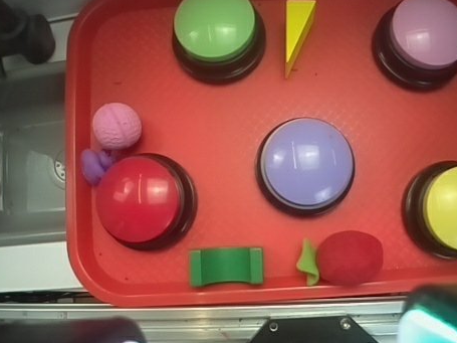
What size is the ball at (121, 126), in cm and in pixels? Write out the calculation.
Real size ≈ 4.0 cm
Edge pixels: (92, 126), (141, 126)
Size in pixels = 141 − 92 = 49 px
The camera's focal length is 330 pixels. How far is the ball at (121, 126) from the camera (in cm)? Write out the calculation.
Depth = focal length × real size ÷ size in pixels = 330 × 4.0 ÷ 49 = 26.9 cm
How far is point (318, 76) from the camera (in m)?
0.312
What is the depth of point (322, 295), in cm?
28.7
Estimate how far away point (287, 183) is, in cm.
28.1
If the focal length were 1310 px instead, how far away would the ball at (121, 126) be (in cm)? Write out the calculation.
Depth = focal length × real size ÷ size in pixels = 1310 × 4.0 ÷ 49 = 106.9 cm
